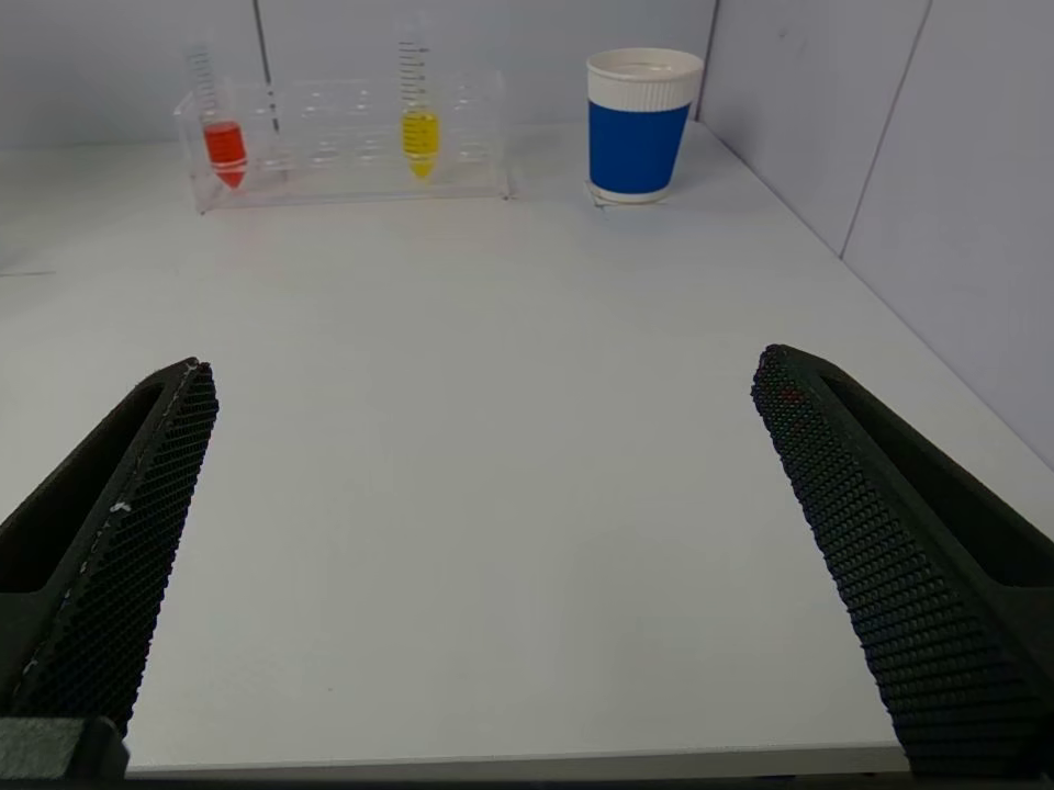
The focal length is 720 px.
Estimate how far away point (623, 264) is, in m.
0.45
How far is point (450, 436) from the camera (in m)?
0.33
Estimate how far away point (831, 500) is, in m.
0.10
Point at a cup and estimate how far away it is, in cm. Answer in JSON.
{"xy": [641, 80], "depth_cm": 45.8}
